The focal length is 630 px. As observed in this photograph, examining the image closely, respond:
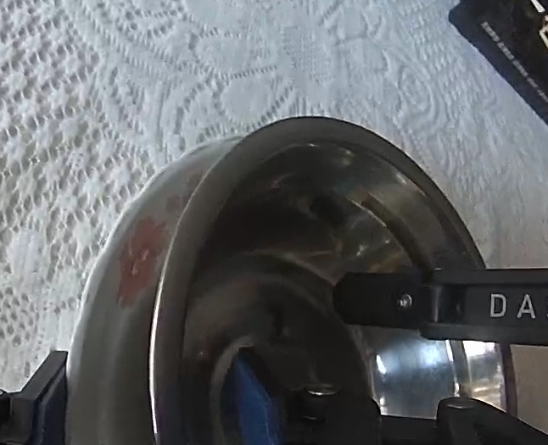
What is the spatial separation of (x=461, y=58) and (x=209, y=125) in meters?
0.288

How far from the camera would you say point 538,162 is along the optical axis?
1.663 feet

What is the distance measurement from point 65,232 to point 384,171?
10.3 centimetres

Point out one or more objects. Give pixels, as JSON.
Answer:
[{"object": "shiny round steel bowl", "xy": [287, 312]}]

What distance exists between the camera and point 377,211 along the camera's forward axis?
21.0 centimetres

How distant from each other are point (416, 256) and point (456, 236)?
1.5 cm

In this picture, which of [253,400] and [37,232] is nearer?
[253,400]

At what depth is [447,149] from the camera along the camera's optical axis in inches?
15.56

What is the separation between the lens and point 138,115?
0.748ft

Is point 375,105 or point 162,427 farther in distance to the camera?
point 375,105

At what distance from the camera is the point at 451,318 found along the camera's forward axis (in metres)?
0.171

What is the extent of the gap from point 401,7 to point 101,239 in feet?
1.014

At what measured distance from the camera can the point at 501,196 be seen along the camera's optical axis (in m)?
0.433

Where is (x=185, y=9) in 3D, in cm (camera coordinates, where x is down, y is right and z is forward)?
(-9.3, -3.7, 26.5)

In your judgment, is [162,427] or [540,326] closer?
[162,427]

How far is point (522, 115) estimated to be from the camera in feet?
1.733

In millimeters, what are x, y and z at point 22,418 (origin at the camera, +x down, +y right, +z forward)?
(33, -40, 96)

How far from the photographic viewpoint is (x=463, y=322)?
0.549ft
